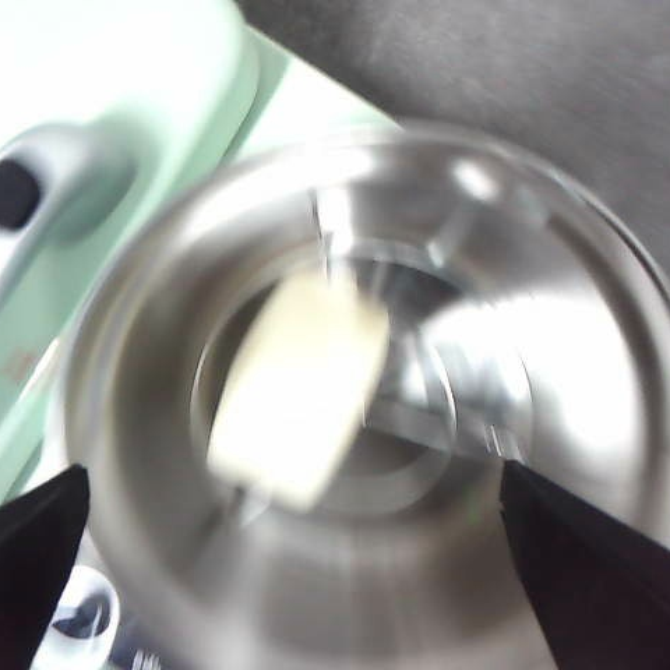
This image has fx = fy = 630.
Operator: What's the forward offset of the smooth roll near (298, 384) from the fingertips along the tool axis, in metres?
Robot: 0.05 metres from the fingertips.
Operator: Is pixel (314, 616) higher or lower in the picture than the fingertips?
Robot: In the picture, pixel (314, 616) appears lower than the fingertips.
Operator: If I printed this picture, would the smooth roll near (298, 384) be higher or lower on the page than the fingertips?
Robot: The smooth roll near (298, 384) is higher in the picture.
